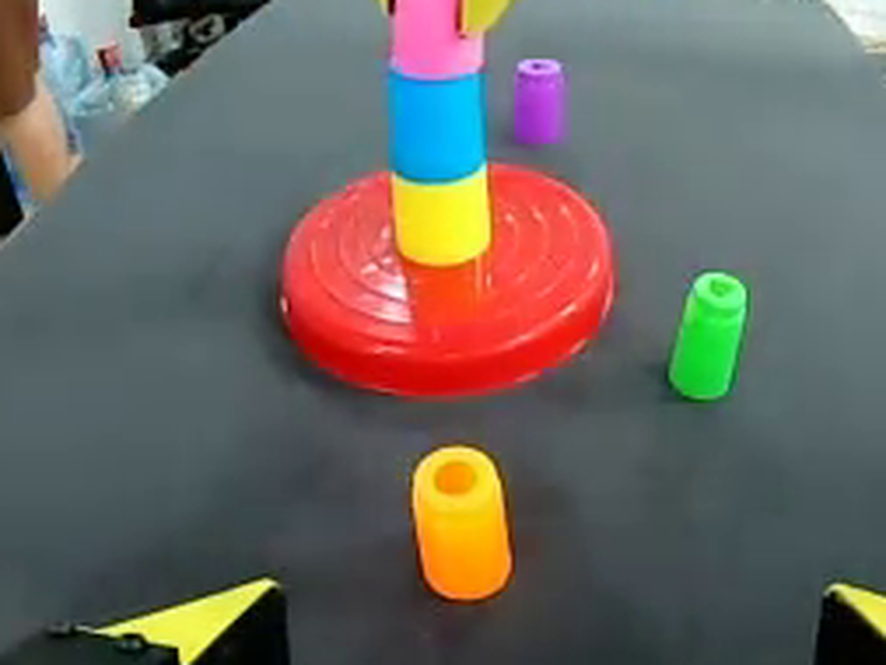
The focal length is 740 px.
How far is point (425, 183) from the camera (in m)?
0.33
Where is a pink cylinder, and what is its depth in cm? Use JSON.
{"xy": [425, 22], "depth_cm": 28.2}
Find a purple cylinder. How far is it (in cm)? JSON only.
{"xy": [541, 99], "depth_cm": 48.2}
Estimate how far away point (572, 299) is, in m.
0.34
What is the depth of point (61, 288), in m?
0.37
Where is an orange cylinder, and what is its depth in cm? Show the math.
Pixel: (457, 484)
Endpoints: (419, 530), (506, 519)
Size in pixels = sqrt((506 - 419)^2 + (530 - 519)^2) = 88 px
Physical size: about 2.8 cm
Distance from the camera = focal length * physical size / size in pixels = 740 * 2.8 / 88 = 23.5 cm
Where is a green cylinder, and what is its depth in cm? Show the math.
Pixel: (705, 355)
Endpoints: (694, 396), (725, 273)
Size in pixels = sqrt((725 - 694)^2 + (396 - 273)^2) = 127 px
Physical size: about 5.5 cm
Distance from the camera = focal length * physical size / size in pixels = 740 * 5.5 / 127 = 32.0 cm
